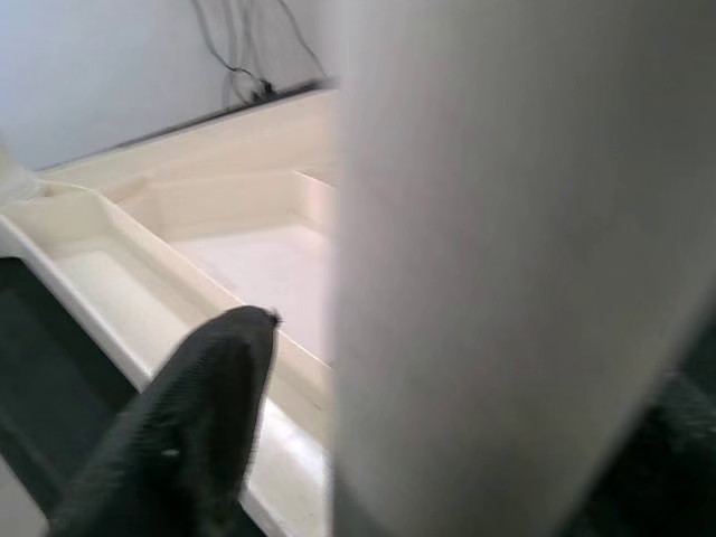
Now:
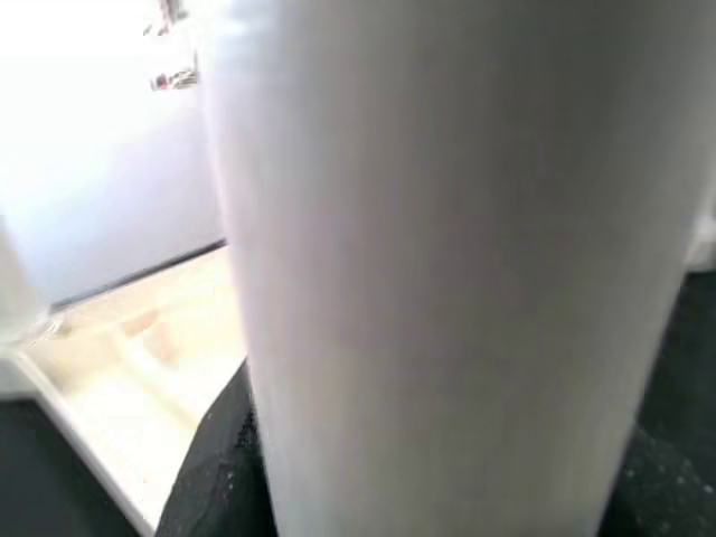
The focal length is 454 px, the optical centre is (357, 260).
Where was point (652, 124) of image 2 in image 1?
out of view
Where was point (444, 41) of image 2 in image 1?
out of view
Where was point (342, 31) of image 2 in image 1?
out of view
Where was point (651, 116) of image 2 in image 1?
out of view
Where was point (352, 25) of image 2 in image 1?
out of view
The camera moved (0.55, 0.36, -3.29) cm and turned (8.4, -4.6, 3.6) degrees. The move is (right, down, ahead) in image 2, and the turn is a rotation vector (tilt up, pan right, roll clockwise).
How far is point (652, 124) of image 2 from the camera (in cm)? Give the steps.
Same point in image 1: out of view, so can't triangulate
Estimated depth ≈ 4.1 cm
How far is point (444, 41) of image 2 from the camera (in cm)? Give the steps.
Same point in image 1: out of view, so can't triangulate
Estimated depth ≈ 3.7 cm
